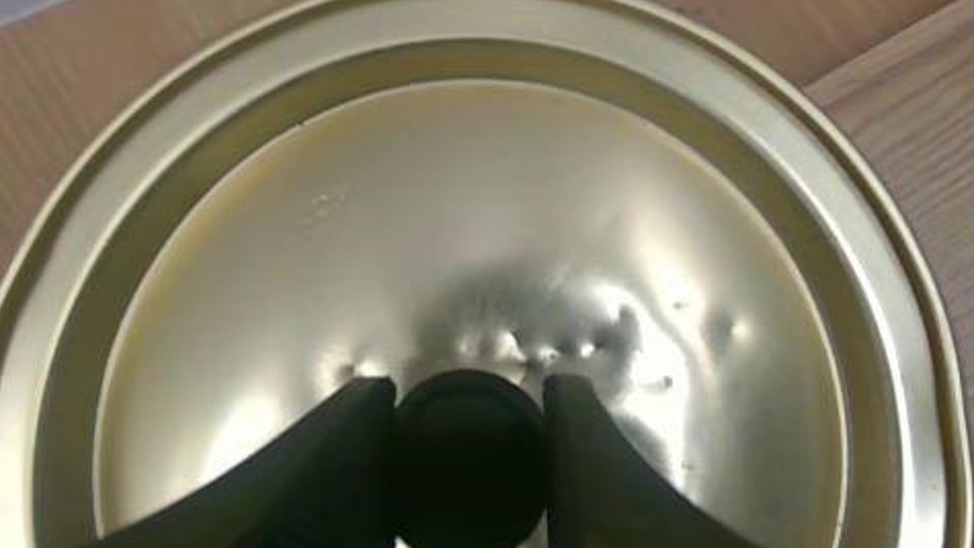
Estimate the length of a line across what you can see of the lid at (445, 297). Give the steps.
Actual span ≈ 16.4 cm
Opposite edges: (20, 258), (953, 344)
Span in the image = √((953 − 20)² + (344 − 258)²) = 937 px
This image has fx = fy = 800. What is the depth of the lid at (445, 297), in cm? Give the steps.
Distance = focal length × actual span / span in the image = 800 × 16.4 / 937 = 14.0 cm
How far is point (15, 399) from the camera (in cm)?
13.3
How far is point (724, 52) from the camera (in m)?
0.149
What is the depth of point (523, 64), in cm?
15.1
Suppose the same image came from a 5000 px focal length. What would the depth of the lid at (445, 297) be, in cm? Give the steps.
Distance = focal length × actual span / span in the image = 5000 × 16.4 / 937 = 87.5 cm
